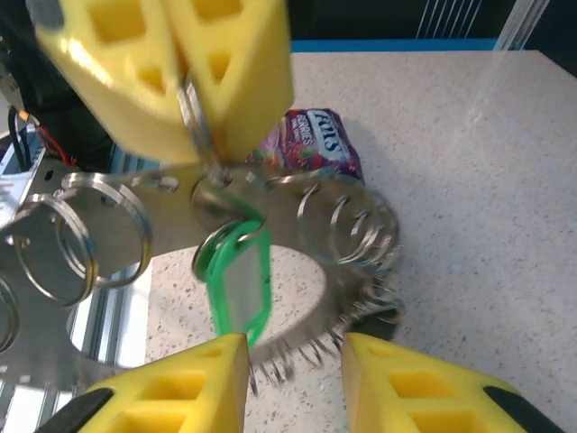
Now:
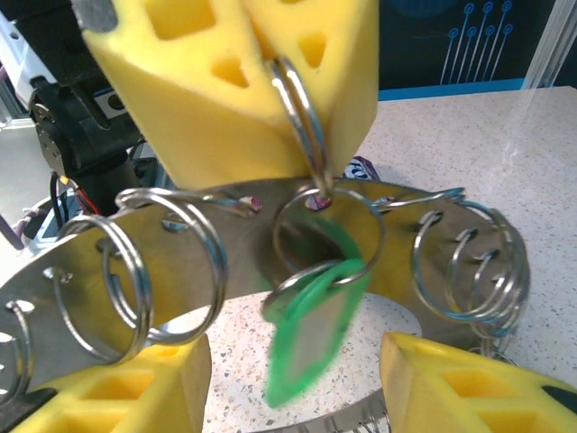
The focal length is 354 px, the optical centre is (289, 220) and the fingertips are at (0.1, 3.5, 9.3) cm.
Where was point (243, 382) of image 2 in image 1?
[205, 315]
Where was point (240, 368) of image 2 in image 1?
[203, 303]
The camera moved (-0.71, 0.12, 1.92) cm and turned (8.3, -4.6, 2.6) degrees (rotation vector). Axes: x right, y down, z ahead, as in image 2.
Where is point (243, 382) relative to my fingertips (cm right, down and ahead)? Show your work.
In image 1: (205, 315)
Lens distortion: small
Corrected for the turn = (205, 315) rotated by (-8.3, 4.6, -2.6) degrees = (237, 374)
Disparity in y = 374 - 382 = -8 px, too small to triangulate
Depth: about 25.9 cm
Right of the camera: about -3.4 cm
Down from the camera: about 12.0 cm
From the fingertips = (right, down, depth) - fingertips = (-3.4, 12.0, 25.9) - (0.1, 3.5, 9.3) = (-3.5, 8.5, 16.6) cm
Is that point where the fingertips would close? no
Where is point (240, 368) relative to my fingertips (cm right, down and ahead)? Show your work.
In image 1: (203, 303)
Lens distortion: small
Corrected for the turn = (203, 303) rotated by (-8.3, 4.6, -2.6) degrees = (234, 361)
Disparity in y = 361 - 368 = -7 px, too small to triangulate
Depth: about 26.8 cm
Right of the camera = (x - centre x) * depth / focal length = (240 - 289) * 26.8 / 354 = -3.7 cm
Down from the camera = (y - centre y) * depth / focal length = (368 - 220) * 26.8 / 354 = 11.2 cm
From the fingertips = (right, down, depth) - fingertips = (-3.7, 11.2, 26.8) - (0.1, 3.5, 9.3) = (-3.8, 7.7, 17.5) cm
Is that point where the fingertips would close? no
